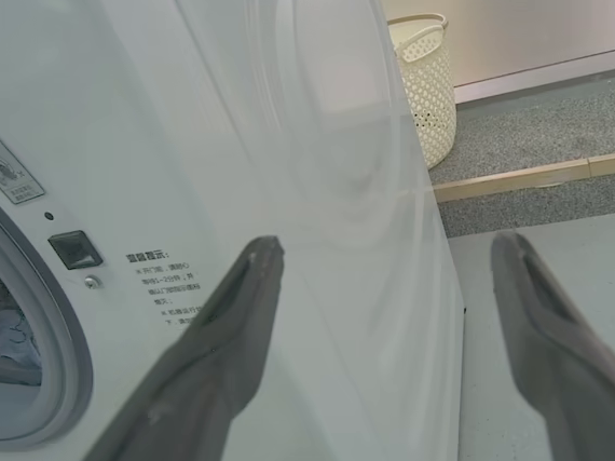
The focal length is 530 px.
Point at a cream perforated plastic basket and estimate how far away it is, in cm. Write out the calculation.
Location: (415, 31)
Edges: (415, 16), (449, 150)
Size in the image = √((449 - 415)² + (150 - 16)²) = 138 px
Actual size ≈ 25.2 cm
Distance from the camera = focal length × actual size / size in the image = 530 × 25.2 / 138 = 96.8 cm
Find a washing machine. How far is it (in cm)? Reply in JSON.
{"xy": [51, 87], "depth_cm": 21.4}
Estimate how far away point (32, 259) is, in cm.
29.4
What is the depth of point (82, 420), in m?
0.374
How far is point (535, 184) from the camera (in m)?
0.914
